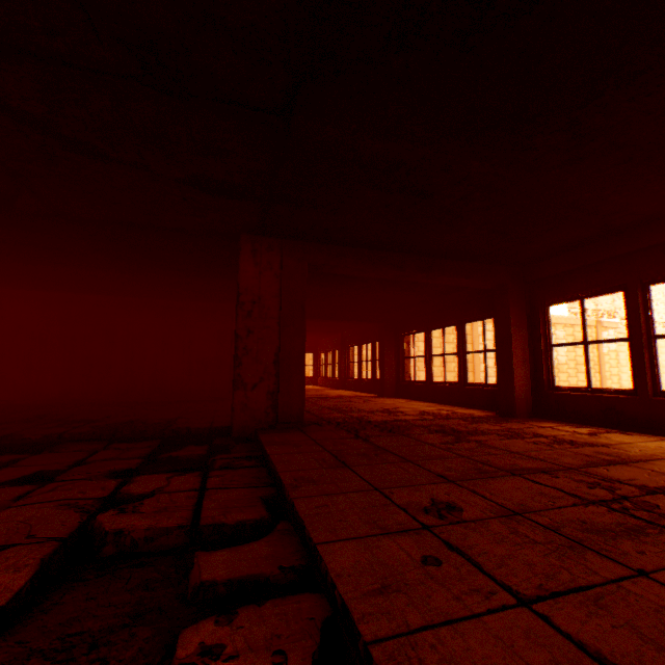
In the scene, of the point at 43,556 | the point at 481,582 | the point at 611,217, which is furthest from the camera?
the point at 611,217

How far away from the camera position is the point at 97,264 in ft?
19.7

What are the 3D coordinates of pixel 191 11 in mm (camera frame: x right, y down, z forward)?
(-756, -1721, 1785)

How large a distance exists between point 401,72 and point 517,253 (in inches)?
160

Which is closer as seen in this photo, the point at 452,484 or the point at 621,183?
the point at 452,484

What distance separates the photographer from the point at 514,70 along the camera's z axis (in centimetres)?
212

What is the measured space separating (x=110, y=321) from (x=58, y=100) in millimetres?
7206

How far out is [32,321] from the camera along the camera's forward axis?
26.0 feet

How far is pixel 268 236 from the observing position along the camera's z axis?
471 centimetres

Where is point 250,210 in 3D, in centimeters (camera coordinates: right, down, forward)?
(-97, -146, 397)

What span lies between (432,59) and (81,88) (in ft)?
7.68

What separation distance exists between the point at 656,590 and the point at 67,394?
1014cm

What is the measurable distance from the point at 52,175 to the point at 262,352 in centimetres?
286

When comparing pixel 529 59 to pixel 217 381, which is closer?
pixel 529 59

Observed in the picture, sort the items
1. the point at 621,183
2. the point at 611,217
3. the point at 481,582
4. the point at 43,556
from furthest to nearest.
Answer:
the point at 611,217
the point at 621,183
the point at 43,556
the point at 481,582

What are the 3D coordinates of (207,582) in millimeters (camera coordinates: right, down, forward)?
(-497, 992, 1319)

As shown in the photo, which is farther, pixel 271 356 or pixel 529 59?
pixel 271 356

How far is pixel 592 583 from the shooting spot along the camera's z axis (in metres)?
1.17

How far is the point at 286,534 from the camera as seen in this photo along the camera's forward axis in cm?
171

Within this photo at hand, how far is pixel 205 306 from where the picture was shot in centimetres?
913

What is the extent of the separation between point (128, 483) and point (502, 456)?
10.00 ft

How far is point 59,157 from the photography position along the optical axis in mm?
3000

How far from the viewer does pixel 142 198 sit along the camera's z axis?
3699mm
